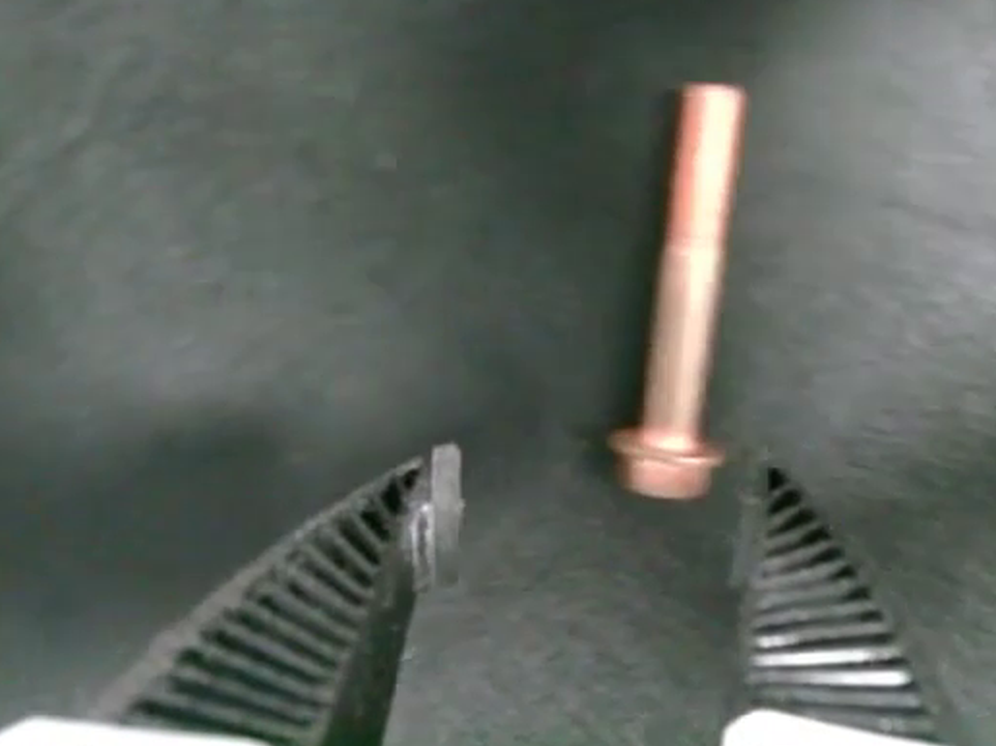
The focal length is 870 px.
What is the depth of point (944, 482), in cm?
17.2
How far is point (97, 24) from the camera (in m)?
0.17
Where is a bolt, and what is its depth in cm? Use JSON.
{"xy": [685, 281], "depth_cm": 16.1}
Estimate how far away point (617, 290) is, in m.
0.17
